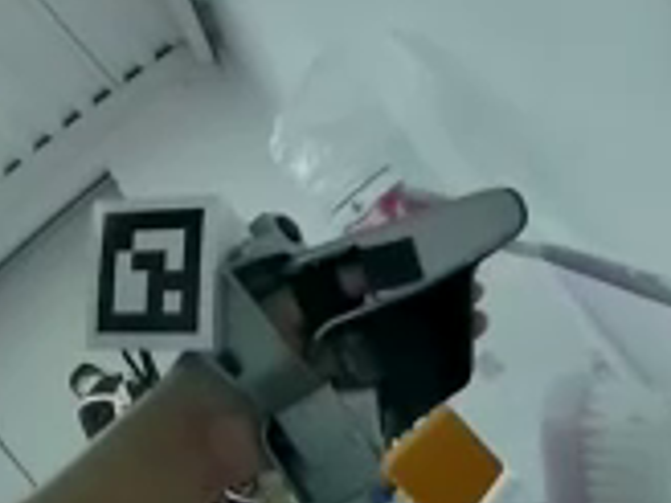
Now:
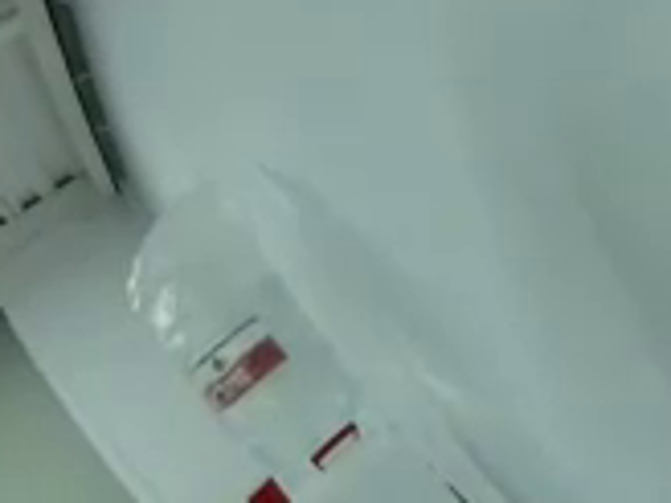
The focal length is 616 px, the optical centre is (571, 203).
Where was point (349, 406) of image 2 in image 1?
hidden
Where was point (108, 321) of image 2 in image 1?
[214, 177]
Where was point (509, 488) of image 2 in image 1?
[605, 323]
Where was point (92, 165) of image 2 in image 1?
[191, 34]
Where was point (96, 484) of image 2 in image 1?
hidden
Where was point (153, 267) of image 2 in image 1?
[296, 124]
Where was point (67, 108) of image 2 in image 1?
out of view
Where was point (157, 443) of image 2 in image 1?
hidden
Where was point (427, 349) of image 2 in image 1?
[543, 195]
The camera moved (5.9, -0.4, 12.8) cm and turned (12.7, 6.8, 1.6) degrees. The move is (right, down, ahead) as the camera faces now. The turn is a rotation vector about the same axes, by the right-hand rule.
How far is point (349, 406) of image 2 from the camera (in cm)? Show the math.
Match in image 1: hidden, so can't triangulate
Depth ≈ 112.1 cm
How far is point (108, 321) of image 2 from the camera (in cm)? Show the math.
Match in image 1: (214, 177)
Lens distortion: too large to triangulate
Depth ≈ 304.1 cm
